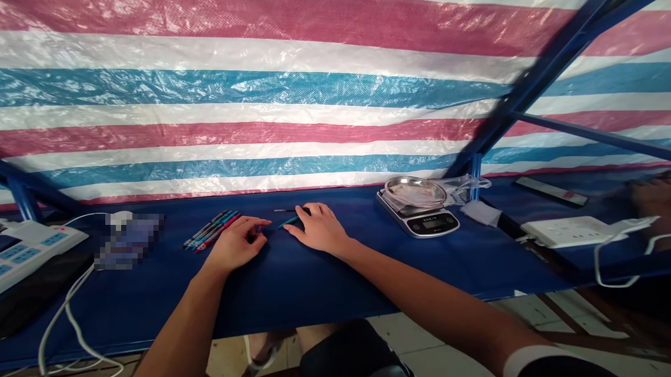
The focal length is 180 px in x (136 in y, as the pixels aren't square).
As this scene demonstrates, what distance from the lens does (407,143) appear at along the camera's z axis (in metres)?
0.532

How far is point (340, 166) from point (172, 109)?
0.444 meters

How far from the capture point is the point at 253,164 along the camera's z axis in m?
0.508

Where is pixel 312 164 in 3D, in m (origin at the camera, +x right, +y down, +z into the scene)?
(-0.071, -0.094, 0.539)

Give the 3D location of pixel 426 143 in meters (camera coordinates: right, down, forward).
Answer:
(0.251, -0.169, 0.532)

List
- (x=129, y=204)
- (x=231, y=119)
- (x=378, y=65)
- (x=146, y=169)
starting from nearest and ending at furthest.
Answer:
(x=378, y=65) → (x=231, y=119) → (x=146, y=169) → (x=129, y=204)

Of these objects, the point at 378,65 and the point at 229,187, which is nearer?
the point at 378,65

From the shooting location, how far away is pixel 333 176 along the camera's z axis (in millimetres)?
583

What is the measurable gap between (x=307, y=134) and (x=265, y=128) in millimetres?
107

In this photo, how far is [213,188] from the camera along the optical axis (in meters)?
0.528

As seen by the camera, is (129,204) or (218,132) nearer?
(218,132)

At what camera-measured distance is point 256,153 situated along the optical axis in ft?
1.586

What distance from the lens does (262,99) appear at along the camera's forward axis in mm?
378

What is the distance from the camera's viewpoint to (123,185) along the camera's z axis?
464 mm

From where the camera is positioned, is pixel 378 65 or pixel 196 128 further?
pixel 196 128

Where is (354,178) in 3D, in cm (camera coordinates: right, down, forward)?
(6.0, -4.2, 59.6)

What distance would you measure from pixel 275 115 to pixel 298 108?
5.8 cm

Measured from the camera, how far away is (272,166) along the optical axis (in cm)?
52.1

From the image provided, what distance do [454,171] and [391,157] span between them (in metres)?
0.234

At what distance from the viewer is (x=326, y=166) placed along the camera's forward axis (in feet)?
1.816

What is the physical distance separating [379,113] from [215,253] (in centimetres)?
51.1

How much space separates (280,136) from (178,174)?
1.093 feet

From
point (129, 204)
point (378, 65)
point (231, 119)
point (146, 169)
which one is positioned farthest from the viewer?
point (129, 204)
